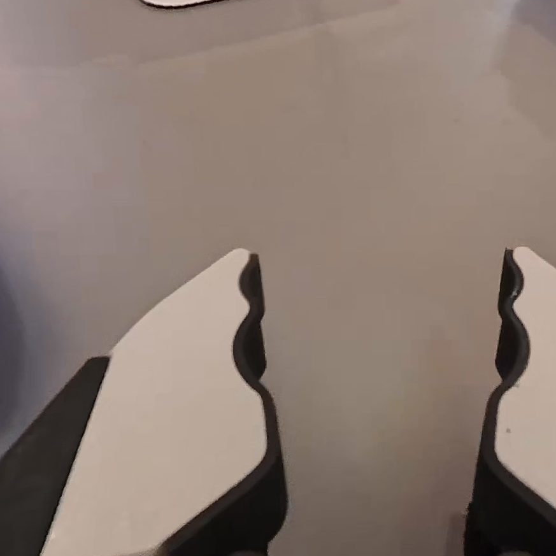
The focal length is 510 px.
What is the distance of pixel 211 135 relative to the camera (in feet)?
1.076

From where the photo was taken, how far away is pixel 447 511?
176mm

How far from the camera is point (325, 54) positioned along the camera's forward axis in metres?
0.379

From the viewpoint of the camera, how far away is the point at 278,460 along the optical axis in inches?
2.89

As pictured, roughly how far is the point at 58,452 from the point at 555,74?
394 mm

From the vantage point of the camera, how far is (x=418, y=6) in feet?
1.376

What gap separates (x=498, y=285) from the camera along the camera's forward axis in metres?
0.235

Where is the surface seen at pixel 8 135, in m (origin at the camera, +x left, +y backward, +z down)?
(0.148, -0.341, -0.082)

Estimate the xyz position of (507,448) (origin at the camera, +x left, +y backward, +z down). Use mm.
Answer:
(-33, -67, 24)

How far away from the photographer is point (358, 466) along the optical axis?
191 mm

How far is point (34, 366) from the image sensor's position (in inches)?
9.34

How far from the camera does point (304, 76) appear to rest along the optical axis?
1.189 feet

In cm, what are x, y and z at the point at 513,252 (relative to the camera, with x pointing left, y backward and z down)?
(-5.6, -11.2, -0.6)
